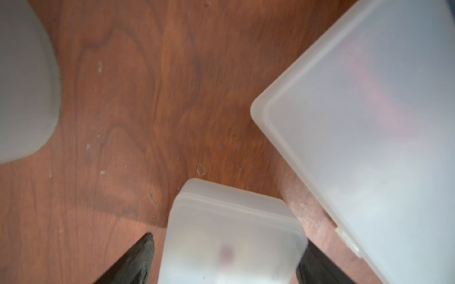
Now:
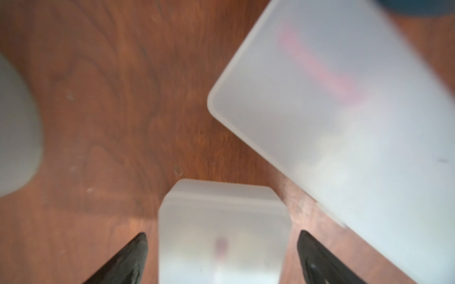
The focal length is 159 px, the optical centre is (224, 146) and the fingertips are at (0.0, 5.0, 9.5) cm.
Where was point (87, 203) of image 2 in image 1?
[96, 186]
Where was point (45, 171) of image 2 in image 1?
[57, 144]
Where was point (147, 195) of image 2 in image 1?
[163, 189]
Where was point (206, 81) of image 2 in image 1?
[251, 82]
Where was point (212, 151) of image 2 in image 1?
[241, 157]
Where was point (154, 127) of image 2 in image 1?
[185, 120]
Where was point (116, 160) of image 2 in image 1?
[137, 147]
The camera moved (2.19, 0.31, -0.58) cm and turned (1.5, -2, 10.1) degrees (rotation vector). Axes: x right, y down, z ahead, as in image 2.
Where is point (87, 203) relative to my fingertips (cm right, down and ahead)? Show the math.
Match in image 1: (96, 186)
Lens distortion: small
Corrected for the turn = (96, 186) rotated by (-1.5, 2, -10.1) degrees = (113, 210)
Shift in x = 113 − 87 = 26 px
Pixels from centre = 113 − 224 = -111 px
Depth = (focal length × move right − pixels from centre × move ahead) ÷ shift = (159 × 2.19 − (-111) × (-0.58)) ÷ 26 = (348.21 − 64.38) ÷ 26 = 283.83 ÷ 26 = 10.9 cm
Right of the camera ≈ -9.4 cm
Down from the camera ≈ 3.6 cm
From the fingertips = (right, down, depth) − fingertips = (-9.4, 3.6, 10.9) − (0.0, 5.0, 9.5) = (-9.4, -1.4, 1.4) cm
Between the fingers? no
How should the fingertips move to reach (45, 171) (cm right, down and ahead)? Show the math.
Match in image 1: (57, 144)
Lens distortion: small
Corrected for the turn = (57, 144) rotated by (-1.5, 2, -10.1) degrees = (70, 176)
Shift in x = 70 − 45 = 25 px
Pixels from centre = 70 − 224 = -154 px
Depth = (focal length × move right − pixels from centre × move ahead) ÷ shift = (159 × 2.19 − (-154) × (-0.58)) ÷ 25 = (348.21 − 89.32) ÷ 25 = 258.89 ÷ 25 = 10.4 cm
Right of the camera = (x − centre x) × depth ÷ focal length = (45 − 224) × 10.4 ÷ 159 = -11.7 cm
Down from the camera = (y − centre y) × depth ÷ focal length = (171 − 146) × 10.4 ÷ 159 = 1.6 cm
From the fingertips = (right, down, depth) − fingertips = (-11.7, 1.6, 10.4) − (0.0, 5.0, 9.5) = (-11.7, -3.4, 0.9) cm
Between the fingers? no
